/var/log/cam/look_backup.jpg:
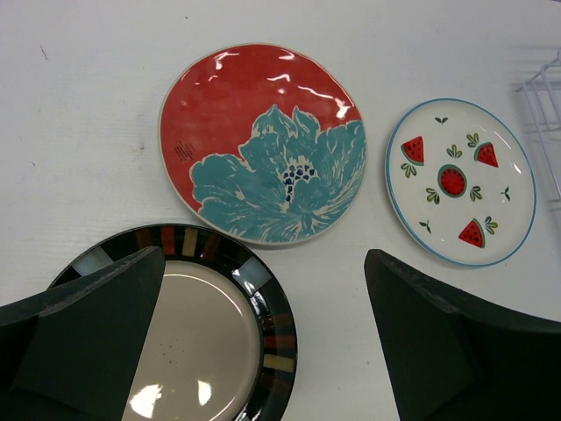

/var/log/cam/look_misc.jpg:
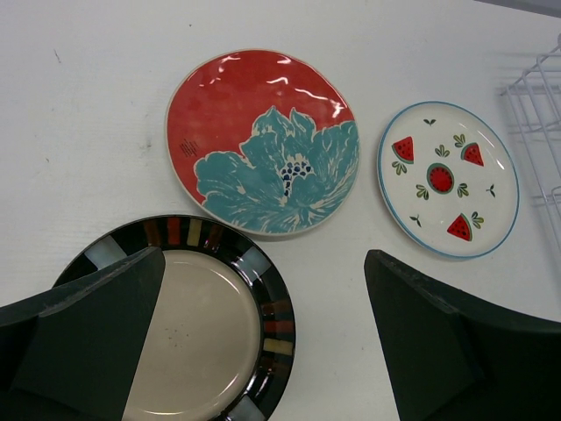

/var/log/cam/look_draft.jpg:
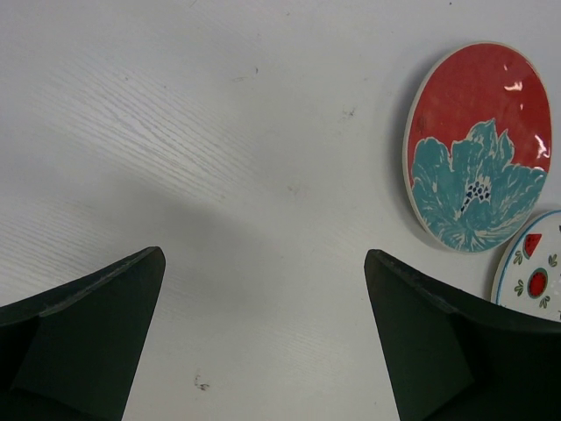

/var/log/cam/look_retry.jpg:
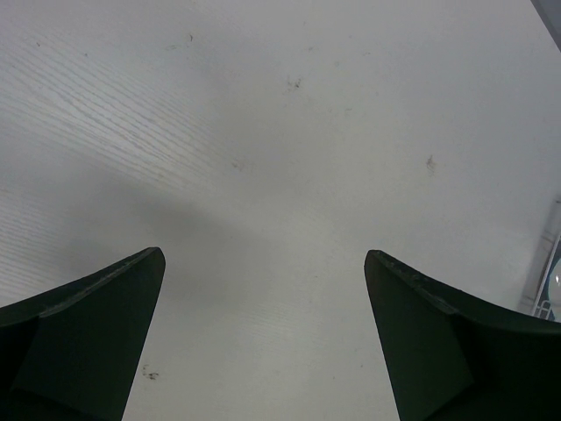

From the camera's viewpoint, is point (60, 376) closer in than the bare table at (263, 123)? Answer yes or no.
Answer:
yes
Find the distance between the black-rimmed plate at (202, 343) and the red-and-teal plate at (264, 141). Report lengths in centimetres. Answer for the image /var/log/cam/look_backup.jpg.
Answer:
20.7 cm
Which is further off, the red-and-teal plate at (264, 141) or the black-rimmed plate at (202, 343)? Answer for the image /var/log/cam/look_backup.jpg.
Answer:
the red-and-teal plate
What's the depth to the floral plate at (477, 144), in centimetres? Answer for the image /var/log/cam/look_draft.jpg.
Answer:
36.4 cm
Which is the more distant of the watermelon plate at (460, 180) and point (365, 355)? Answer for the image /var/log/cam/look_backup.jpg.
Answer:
the watermelon plate at (460, 180)
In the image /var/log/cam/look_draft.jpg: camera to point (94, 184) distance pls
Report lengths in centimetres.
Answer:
23.9 cm
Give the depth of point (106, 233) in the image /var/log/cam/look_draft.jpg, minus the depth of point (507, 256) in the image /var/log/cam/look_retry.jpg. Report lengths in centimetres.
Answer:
-24.5 cm
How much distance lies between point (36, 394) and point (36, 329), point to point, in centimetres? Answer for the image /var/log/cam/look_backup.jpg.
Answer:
1.4 cm
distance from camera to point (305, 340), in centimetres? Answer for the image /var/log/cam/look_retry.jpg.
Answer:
34.6 cm
